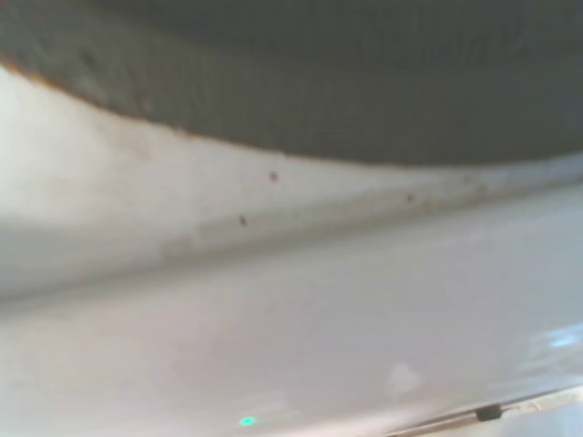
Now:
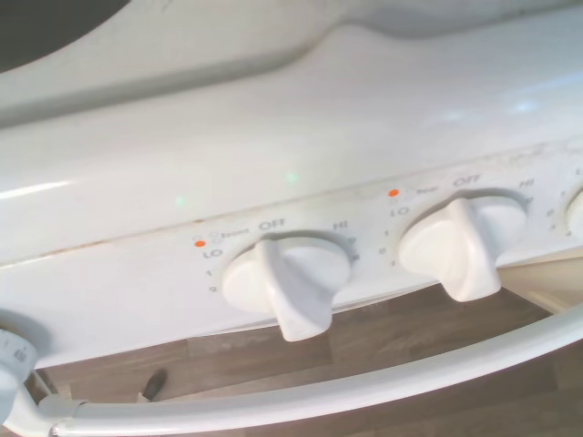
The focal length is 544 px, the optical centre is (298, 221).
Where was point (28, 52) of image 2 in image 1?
out of view
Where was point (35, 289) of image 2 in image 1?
out of view
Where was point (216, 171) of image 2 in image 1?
out of view
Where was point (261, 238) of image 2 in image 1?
out of view
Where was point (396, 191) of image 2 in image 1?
out of view
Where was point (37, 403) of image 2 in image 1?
out of view
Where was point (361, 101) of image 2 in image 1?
out of view
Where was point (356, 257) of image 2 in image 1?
out of view
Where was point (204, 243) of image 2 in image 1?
out of view
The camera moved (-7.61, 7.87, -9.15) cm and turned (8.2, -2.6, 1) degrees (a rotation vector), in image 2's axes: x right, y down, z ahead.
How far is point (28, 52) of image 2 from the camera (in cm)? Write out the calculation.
Match in image 1: out of view, so can't triangulate
Estimated depth ≈ 17.2 cm
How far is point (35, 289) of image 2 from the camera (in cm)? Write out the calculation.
Match in image 1: out of view, so can't triangulate
Estimated depth ≈ 19.6 cm
